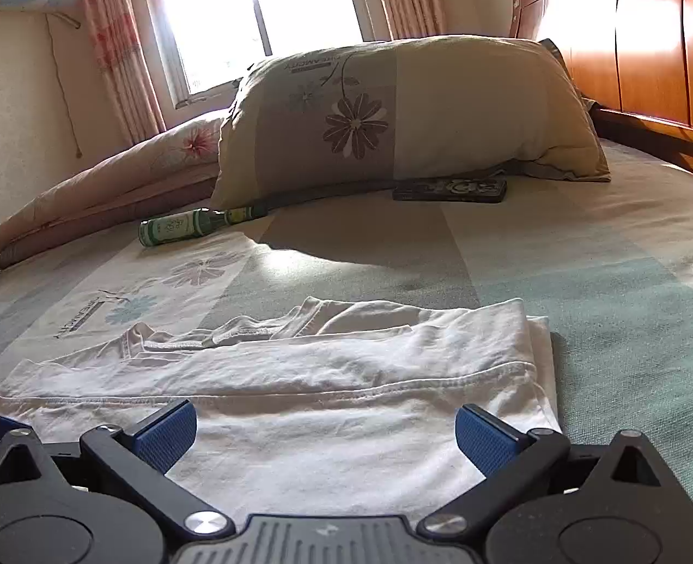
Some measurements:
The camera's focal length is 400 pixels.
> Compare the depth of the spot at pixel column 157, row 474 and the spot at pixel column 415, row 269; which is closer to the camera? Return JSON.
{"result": "spot at pixel column 157, row 474"}
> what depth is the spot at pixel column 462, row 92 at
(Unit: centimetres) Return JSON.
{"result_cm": 57.0}
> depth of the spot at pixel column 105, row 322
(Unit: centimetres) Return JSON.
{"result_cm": 42.9}
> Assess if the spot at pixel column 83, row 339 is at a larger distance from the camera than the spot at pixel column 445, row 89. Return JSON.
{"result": false}
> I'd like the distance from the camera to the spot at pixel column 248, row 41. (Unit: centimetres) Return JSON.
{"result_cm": 238.2}
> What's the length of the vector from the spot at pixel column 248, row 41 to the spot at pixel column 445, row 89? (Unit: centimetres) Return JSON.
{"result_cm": 240.2}
